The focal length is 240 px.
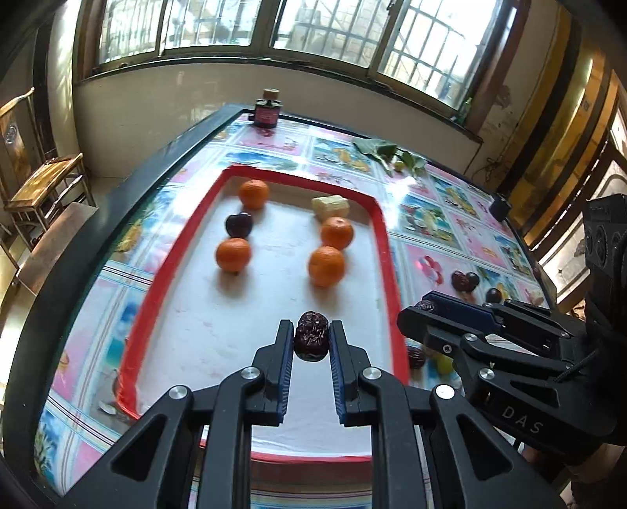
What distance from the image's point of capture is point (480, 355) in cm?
8.2

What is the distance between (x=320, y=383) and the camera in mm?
171

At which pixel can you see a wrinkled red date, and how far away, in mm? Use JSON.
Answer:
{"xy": [312, 341], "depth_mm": 111}

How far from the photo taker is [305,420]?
0.492ft

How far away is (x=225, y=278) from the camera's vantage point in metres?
0.21

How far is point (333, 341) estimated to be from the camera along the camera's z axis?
4.02 inches

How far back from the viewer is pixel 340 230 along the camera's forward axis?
24.2cm

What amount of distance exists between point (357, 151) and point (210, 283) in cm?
43.7

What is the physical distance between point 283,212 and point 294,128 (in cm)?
32.6

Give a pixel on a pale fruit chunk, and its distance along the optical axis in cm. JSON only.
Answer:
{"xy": [330, 207], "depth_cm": 26.9}

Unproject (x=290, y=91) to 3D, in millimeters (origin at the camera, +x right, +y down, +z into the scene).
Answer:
(-100, -864, 978)

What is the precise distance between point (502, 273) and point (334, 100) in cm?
110.0

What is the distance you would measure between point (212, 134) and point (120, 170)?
152.7 cm

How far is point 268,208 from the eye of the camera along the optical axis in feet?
0.93

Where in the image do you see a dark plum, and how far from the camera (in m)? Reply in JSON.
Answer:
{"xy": [238, 224], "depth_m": 0.227}

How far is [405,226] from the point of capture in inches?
13.36

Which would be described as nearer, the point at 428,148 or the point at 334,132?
the point at 334,132

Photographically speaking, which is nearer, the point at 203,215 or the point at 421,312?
the point at 421,312

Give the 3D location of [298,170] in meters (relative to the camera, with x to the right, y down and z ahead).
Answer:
(-0.020, -0.152, 0.368)
